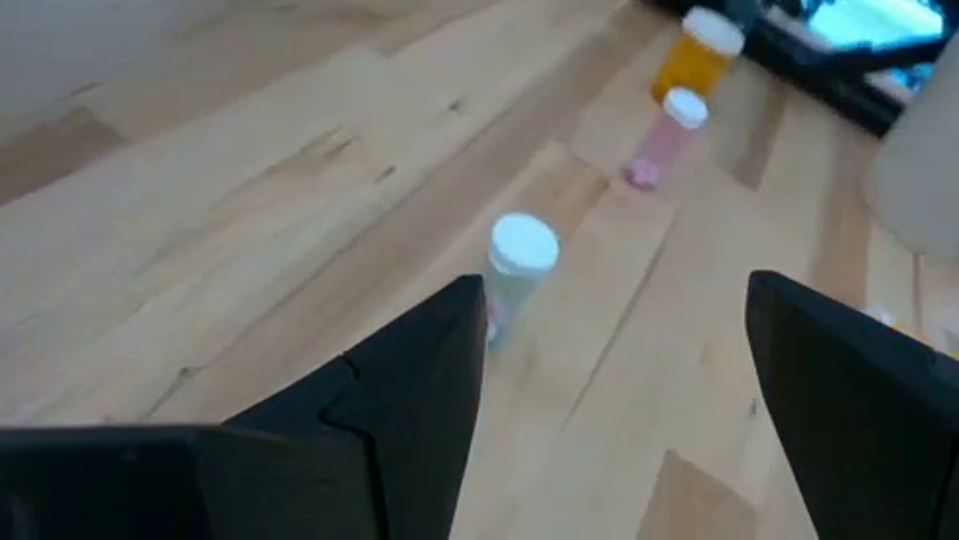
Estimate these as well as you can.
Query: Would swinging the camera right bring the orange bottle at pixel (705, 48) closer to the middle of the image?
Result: yes
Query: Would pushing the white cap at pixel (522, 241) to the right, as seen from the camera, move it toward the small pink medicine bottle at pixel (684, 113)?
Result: yes
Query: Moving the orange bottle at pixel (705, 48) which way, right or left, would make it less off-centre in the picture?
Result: left
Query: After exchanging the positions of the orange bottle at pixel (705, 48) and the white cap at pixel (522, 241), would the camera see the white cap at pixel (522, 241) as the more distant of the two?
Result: yes
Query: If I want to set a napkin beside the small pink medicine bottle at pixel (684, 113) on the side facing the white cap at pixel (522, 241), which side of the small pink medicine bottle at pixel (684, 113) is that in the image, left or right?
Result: left
